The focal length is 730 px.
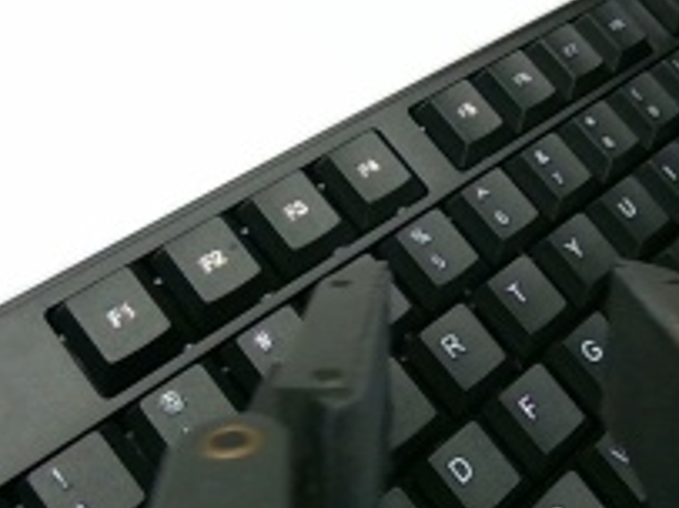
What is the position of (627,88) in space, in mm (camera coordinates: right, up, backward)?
(73, 42, -176)

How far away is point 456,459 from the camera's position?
13.0 cm

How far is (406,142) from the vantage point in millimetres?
162

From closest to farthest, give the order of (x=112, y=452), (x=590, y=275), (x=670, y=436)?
1. (x=670, y=436)
2. (x=112, y=452)
3. (x=590, y=275)

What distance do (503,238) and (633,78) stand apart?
65mm

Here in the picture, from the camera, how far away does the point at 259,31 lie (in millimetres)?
194

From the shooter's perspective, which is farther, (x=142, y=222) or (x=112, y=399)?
(x=142, y=222)

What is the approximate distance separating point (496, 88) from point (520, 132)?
0.039 feet

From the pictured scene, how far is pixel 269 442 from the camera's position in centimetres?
6.9

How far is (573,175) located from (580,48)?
0.128 feet

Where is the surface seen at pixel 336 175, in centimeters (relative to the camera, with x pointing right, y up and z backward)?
(0.0, 1.6, -15.2)

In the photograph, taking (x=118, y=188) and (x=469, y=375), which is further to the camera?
(x=118, y=188)

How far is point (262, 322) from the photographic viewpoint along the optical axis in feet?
0.443

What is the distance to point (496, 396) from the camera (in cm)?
13.8

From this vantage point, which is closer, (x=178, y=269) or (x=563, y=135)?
(x=178, y=269)

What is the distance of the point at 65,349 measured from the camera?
133 mm

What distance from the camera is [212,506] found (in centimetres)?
6.1

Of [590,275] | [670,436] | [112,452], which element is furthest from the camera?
[590,275]

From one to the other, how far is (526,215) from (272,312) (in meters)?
0.058

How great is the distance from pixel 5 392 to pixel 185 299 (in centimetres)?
3.2

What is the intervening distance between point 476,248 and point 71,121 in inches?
3.76

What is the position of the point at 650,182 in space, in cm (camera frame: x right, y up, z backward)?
(7.5, 1.7, -16.7)

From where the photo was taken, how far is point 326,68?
0.632 feet
